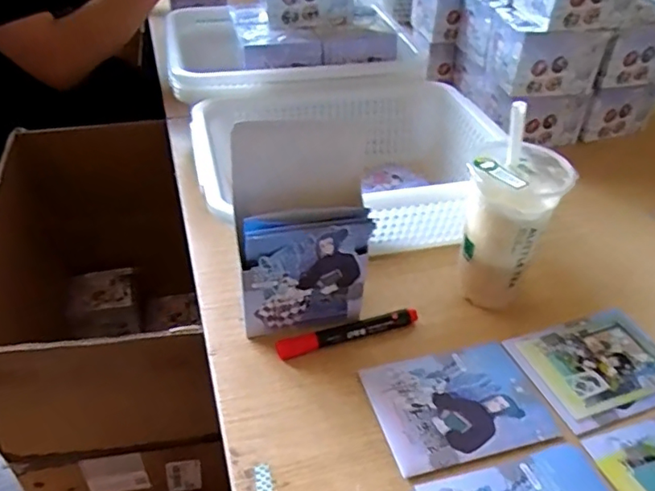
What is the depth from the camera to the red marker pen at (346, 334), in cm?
55.5
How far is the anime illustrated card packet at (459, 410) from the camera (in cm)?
49.7
